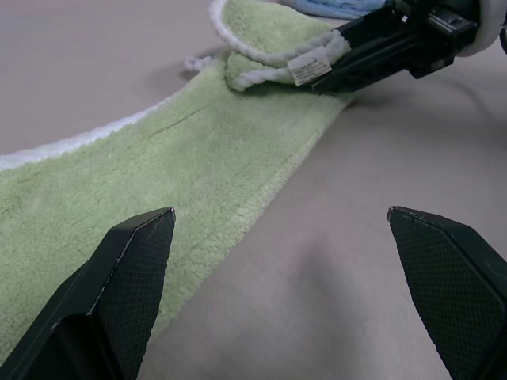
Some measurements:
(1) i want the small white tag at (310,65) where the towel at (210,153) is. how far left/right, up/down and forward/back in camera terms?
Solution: left 60 mm, then down 59 mm, then back 24 mm
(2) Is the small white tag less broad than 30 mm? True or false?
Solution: true
